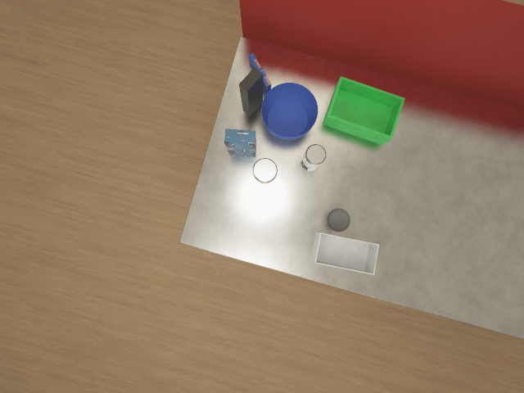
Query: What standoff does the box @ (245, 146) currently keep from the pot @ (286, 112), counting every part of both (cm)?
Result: 5.2
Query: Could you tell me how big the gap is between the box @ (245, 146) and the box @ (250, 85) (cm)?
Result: 10.2
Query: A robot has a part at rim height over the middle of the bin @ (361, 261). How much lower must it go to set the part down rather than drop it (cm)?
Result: 8.3
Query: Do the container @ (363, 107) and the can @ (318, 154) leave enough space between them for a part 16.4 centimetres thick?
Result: nope
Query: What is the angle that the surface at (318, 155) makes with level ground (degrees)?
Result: 0
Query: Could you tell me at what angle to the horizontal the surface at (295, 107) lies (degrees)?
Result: 0
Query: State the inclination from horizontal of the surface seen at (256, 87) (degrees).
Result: 89
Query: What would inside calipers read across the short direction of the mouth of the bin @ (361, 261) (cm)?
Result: 9.1
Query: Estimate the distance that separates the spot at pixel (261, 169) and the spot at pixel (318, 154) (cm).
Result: 19.9
